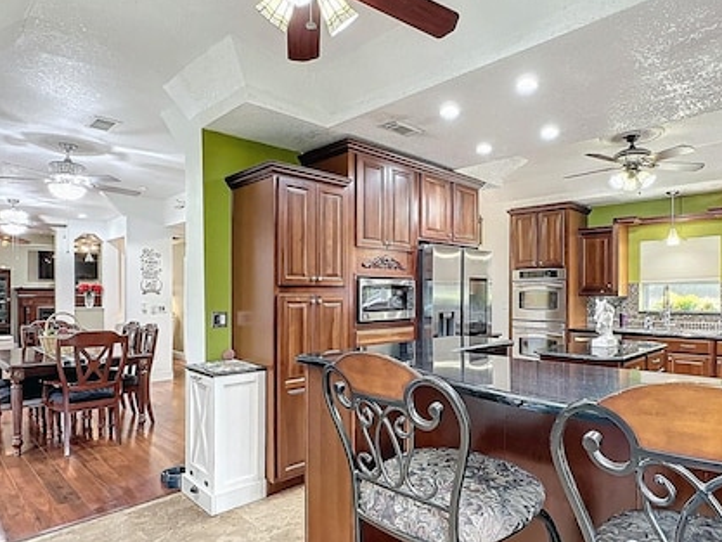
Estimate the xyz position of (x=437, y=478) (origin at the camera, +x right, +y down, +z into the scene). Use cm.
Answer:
(22, 60, 137)

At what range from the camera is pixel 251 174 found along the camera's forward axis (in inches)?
142

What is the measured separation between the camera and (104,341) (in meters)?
4.59

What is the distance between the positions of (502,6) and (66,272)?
8.98m

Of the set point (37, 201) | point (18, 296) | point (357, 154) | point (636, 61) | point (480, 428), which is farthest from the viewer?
point (18, 296)

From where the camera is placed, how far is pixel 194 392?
3509 mm

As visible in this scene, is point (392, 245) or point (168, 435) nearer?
point (392, 245)

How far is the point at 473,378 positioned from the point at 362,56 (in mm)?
2453

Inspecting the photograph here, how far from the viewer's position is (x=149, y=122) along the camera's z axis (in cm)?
454

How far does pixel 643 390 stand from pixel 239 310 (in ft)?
10.8

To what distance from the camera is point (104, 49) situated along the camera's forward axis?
10.9ft

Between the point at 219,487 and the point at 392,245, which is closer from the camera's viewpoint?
the point at 219,487

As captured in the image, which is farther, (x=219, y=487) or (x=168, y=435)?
(x=168, y=435)

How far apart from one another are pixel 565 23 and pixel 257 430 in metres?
3.00

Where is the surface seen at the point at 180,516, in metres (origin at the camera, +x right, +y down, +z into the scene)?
(-1.08, 1.52, 3.13)

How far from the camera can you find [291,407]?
3.48 meters

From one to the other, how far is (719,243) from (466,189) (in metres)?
3.26

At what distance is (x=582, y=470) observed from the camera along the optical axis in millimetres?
1415

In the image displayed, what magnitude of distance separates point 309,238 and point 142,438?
2.71 metres

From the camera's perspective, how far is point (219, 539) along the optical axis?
2.81 meters

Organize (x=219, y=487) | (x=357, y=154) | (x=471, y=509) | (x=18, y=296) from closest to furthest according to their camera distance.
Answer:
(x=471, y=509)
(x=219, y=487)
(x=357, y=154)
(x=18, y=296)

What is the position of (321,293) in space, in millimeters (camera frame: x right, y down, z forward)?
(-267, 175, 3714)

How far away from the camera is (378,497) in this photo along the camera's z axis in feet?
4.70
